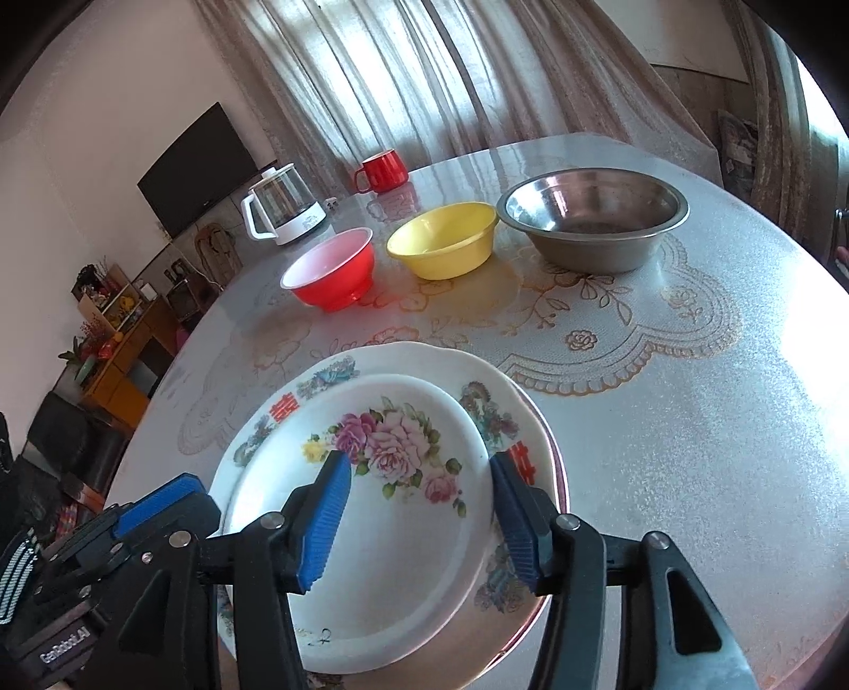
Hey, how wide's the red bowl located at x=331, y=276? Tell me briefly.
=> 9 centimetres wide.
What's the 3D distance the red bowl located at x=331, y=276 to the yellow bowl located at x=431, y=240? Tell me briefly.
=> Just about 12 centimetres.
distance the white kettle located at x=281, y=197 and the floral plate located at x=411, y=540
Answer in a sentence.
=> I'd say 70 centimetres.
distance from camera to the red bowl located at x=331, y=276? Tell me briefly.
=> 29 centimetres, roughly.
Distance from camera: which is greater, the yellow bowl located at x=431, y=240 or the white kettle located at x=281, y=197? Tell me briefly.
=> The white kettle.
